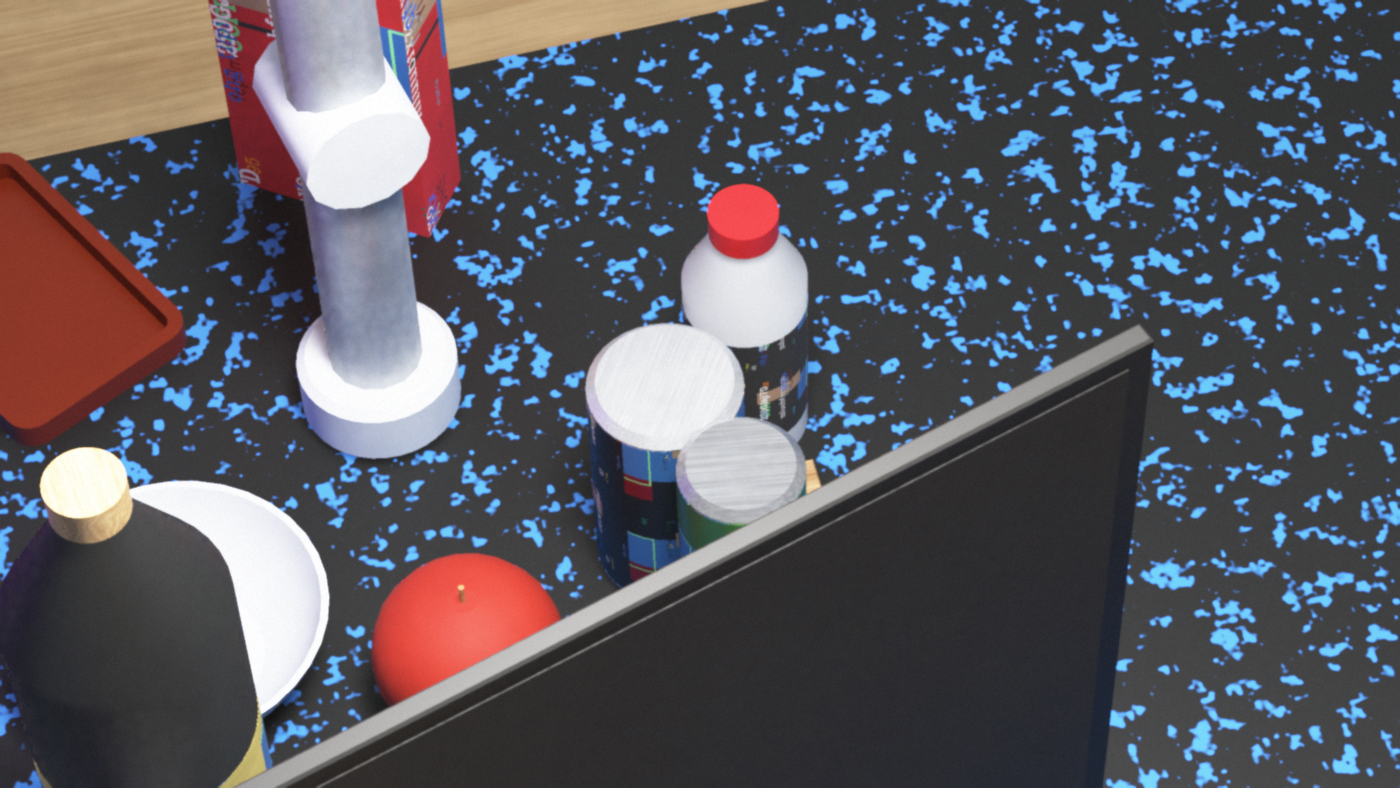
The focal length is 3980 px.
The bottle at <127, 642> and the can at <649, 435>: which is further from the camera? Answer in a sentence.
It's the can.

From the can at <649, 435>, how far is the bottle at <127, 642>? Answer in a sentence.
It's about 0.29m.

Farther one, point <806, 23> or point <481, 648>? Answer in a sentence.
Point <806, 23> is further.

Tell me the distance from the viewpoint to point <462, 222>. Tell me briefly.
Roughly 1.86m from the viewpoint.

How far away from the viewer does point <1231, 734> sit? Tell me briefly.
Maybe 1.68m.

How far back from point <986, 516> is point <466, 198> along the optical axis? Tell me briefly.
Looks like 0.62m.

